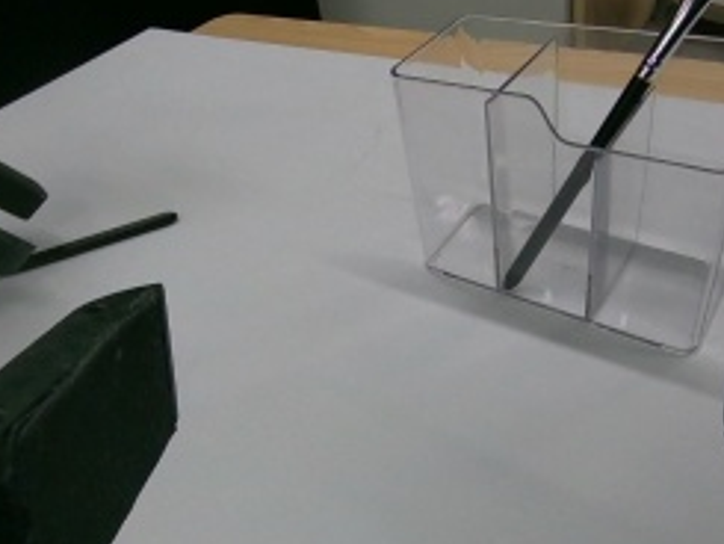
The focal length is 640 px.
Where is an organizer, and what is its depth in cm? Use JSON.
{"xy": [509, 87], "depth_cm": 23.6}
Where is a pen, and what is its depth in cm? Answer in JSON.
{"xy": [143, 226], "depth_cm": 37.2}
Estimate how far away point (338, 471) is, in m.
0.235
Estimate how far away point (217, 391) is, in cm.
27.3
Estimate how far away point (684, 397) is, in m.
0.235
